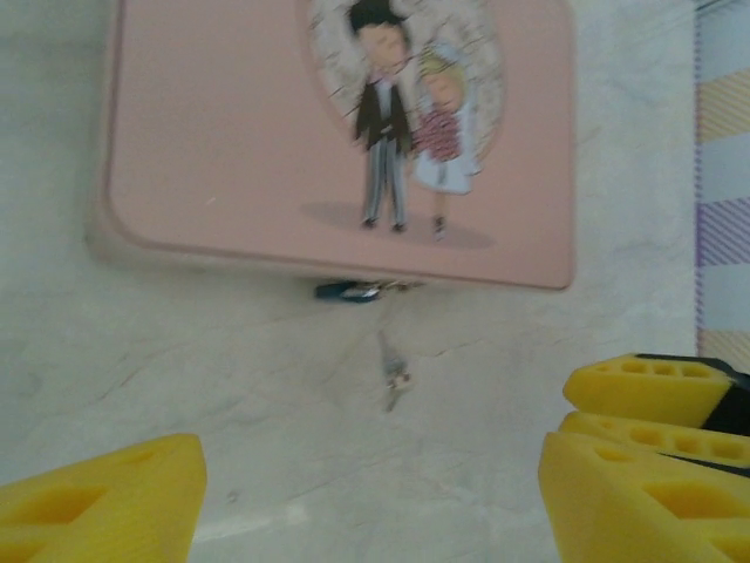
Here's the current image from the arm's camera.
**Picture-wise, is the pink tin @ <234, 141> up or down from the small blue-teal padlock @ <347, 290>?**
up

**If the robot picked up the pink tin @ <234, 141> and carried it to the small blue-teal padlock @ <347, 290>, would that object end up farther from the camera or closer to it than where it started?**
farther

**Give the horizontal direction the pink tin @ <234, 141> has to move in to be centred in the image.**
right

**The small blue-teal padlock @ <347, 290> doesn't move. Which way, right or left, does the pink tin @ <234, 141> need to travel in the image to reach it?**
right

